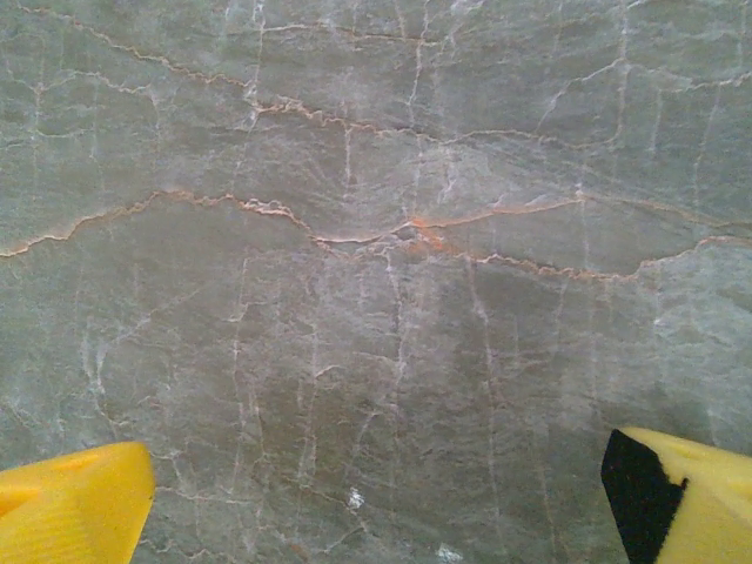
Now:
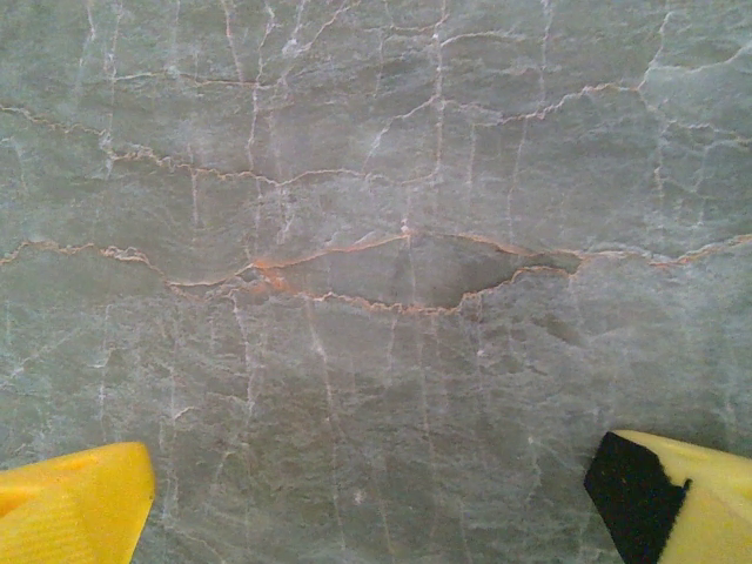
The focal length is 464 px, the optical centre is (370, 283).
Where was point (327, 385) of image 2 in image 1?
[487, 349]
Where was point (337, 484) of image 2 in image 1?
[494, 449]
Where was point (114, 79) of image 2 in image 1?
[263, 30]
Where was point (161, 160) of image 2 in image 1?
[312, 113]
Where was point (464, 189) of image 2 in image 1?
[647, 156]
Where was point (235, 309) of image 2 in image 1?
[388, 268]
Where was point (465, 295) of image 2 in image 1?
[643, 262]
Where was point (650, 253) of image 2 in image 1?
out of view
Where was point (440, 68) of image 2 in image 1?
[625, 31]
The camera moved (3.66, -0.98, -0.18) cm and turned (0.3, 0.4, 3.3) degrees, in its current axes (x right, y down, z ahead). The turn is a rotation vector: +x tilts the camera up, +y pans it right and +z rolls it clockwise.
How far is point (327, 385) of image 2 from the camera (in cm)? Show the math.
Same point in image 1: (487, 349)
Lens distortion: small
With the camera's turn undone = (487, 349) rotated by (-0.3, -0.4, -3.3) degrees = (487, 345)
Disparity in x = 487 − 327 = 160 px
Pixels from centre = 487 − 370 = 117 px
Depth = (focal length × move right − pixels from centre × move ahead) / disparity = (464 × 3.66 − 117 × (-0.18)) / 160 = (1698.24 − (-21.06)) / 160 = 1719.3 / 160 = 10.7 cm
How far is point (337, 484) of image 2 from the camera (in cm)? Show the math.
Same point in image 1: (494, 449)
Lens distortion: small
With the camera's turn undone = (494, 449) rotated by (-0.3, -0.4, -3.3) degrees = (500, 444)
Disparity in x = 500 − 337 = 163 px
Pixels from centre = 500 − 370 = 130 px
Depth = (focal length × move right − pixels from centre × move ahead) / disparity = (464 × 3.66 − 130 × (-0.18)) / 163 = (1698.24 − (-23.4)) / 163 = 1721.64 / 163 = 10.6 cm
